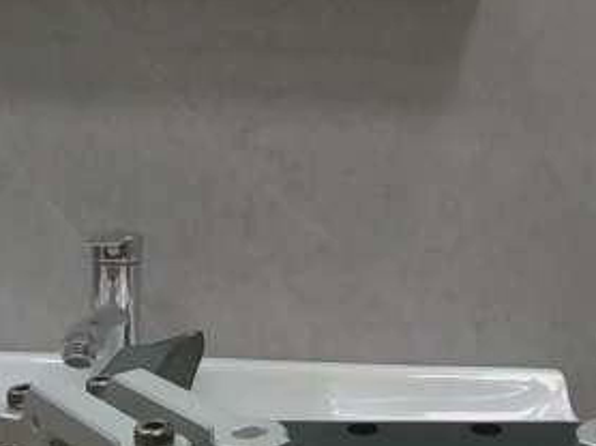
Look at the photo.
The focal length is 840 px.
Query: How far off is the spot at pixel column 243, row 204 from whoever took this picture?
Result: roughly 79.1cm
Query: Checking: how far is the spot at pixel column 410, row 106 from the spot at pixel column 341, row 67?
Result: roughly 7.4cm
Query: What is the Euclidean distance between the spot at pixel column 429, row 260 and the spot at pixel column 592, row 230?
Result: roughly 15.8cm
